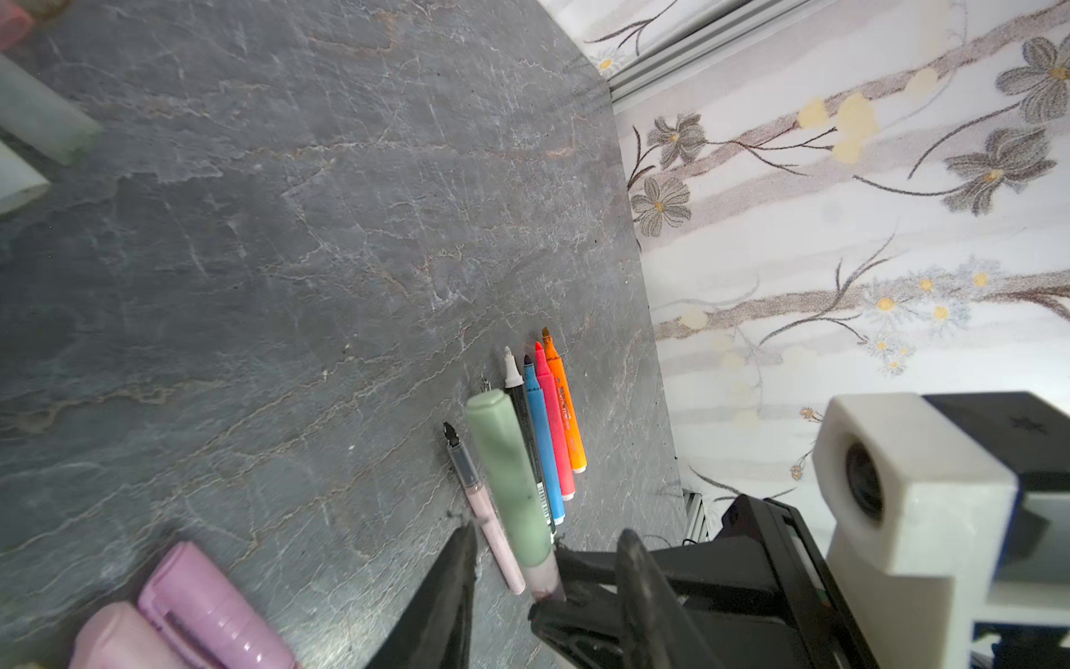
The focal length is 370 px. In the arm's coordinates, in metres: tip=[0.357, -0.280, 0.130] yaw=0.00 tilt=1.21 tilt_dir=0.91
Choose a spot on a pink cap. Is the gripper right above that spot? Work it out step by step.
Pink cap: at (191, 602)
Spot straight below the gripper: (309, 521)
Gap right in the picture ≈ -0.035 m
Gap up in the picture ≈ -0.017 m
Picture right, in the arm's axes = (cos(yaw), sin(yaw)) = (cos(0.00), sin(0.00)) = (1.000, 0.000)
Picture up, in the arm's axes = (-sin(yaw), cos(yaw)) = (0.000, 1.000)
Move = gap right × picture right + gap up × picture up = -0.035 × (1.000, 0.000) + (-0.017) × (0.000, 1.000) = (-0.035, -0.017) m
Goal = tip + move = (0.357, -0.280) + (-0.035, -0.017) = (0.322, -0.297) m
Distance to move = √((-0.035)² + (-0.017)²) = 0.039 m
Lined up (within 0.02 m)? 0.039 ≥ 0.02, so no
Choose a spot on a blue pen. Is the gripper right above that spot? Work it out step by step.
Blue pen: at (536, 405)
Spot straight below the gripper: (309, 521)
Gap right in the picture ≈ 0.139 m
Gap up in the picture ≈ 0.063 m
Picture right, in the arm's axes = (cos(yaw), sin(yaw)) = (cos(0.00), sin(0.00)) = (1.000, 0.000)
Picture up, in the arm's axes = (-sin(yaw), cos(yaw)) = (0.000, 1.000)
Move = gap right × picture right + gap up × picture up = 0.139 × (1.000, 0.000) + 0.063 × (0.000, 1.000) = (0.139, 0.063) m
Goal = tip + move = (0.357, -0.280) + (0.139, 0.063) = (0.496, -0.217) m
Distance to move = √(0.139² + 0.063²) = 0.153 m
Lined up (within 0.02 m)? 0.153 ≥ 0.02, so no
